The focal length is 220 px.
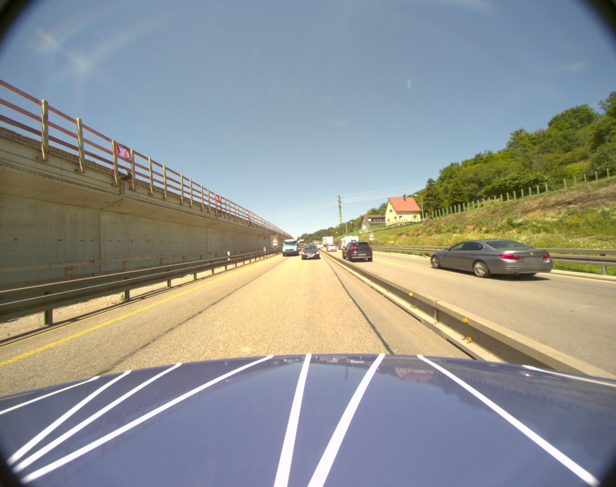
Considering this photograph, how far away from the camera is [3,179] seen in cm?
610

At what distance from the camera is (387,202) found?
71.0 m

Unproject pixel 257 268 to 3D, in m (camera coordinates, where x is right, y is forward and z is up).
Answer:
(-3.77, 15.86, -1.66)

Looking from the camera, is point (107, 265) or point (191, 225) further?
point (191, 225)

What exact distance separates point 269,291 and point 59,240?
8105 mm

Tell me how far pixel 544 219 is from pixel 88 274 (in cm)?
2918

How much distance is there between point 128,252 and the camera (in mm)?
11075

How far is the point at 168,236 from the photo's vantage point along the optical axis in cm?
1430

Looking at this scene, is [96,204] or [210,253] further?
[210,253]

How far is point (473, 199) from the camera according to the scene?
55.4m

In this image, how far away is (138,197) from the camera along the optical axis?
34.9 ft

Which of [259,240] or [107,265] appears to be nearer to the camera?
[107,265]

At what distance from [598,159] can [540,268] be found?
5008 centimetres

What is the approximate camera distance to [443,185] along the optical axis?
2582 inches

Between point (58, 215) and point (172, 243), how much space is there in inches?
262

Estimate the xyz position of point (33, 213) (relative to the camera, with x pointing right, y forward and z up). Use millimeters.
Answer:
(-9376, 7345, 1099)

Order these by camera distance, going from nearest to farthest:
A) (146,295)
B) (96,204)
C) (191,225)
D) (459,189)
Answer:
1. (146,295)
2. (96,204)
3. (191,225)
4. (459,189)

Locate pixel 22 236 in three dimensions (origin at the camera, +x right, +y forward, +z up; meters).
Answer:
(-9.33, 7.04, 0.31)

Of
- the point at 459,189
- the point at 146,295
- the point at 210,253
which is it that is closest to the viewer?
the point at 146,295

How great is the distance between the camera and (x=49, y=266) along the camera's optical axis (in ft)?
25.3

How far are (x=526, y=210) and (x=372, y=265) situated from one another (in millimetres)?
17722

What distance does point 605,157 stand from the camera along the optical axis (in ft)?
108

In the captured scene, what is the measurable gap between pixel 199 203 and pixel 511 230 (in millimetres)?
27120
